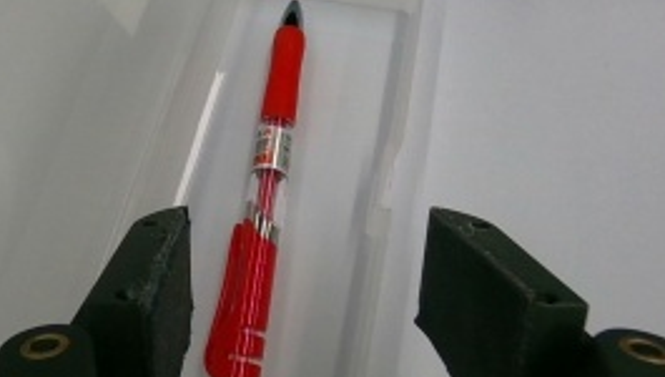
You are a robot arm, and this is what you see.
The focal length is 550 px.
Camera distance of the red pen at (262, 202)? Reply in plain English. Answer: Roughly 16.7 centimetres.
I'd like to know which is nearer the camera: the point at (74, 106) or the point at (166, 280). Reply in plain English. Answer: The closer one is the point at (166, 280).
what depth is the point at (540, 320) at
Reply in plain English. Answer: It's roughly 7.4 centimetres from the lens.
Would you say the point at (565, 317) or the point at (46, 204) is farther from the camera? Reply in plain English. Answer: Looks like the point at (46, 204).
